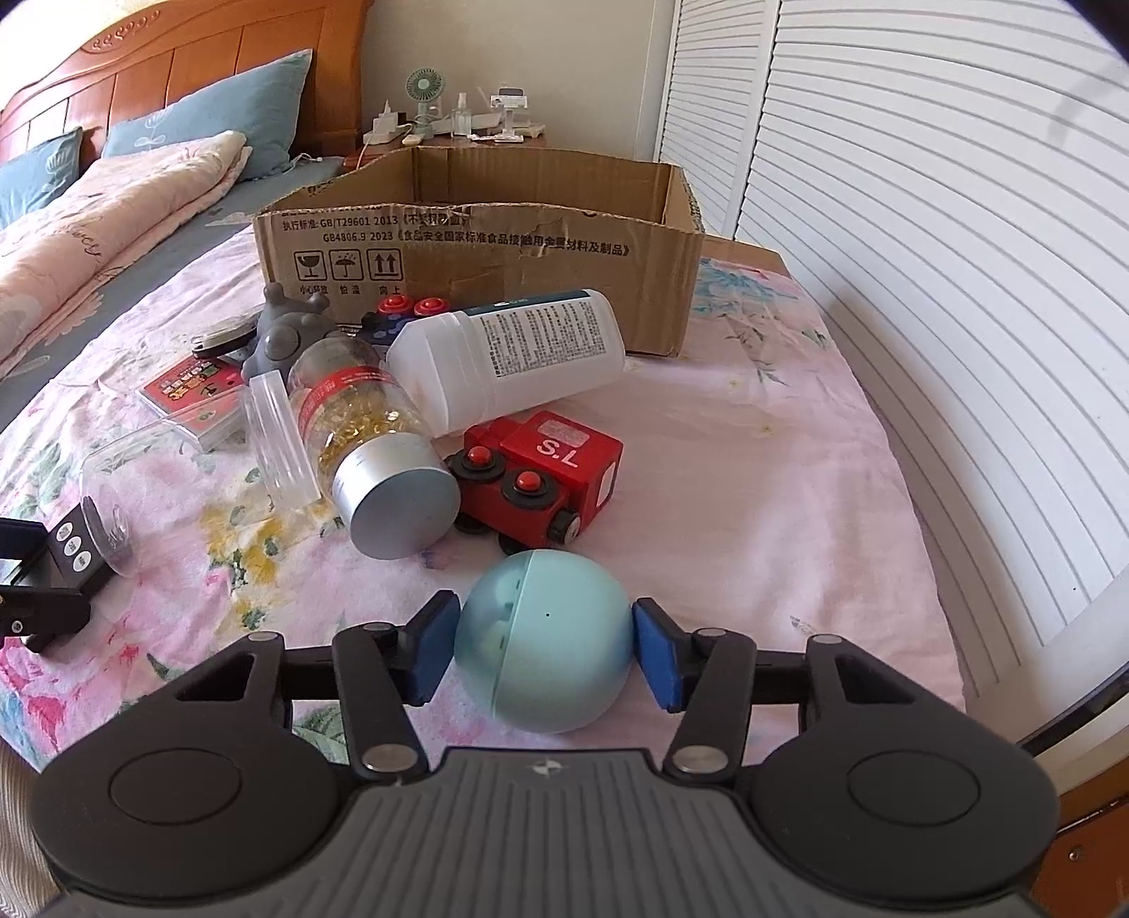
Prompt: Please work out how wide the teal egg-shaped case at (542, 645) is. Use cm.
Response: approx. 4.4 cm

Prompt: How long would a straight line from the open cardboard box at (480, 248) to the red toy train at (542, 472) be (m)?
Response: approx. 0.140 m

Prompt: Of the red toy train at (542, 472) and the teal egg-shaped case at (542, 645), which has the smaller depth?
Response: the teal egg-shaped case

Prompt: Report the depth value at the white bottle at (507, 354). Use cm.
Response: approx. 18.4 cm

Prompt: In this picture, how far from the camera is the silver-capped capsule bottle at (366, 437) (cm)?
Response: approx. 16.5 cm

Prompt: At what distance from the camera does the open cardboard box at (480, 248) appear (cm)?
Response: approx. 24.7 cm

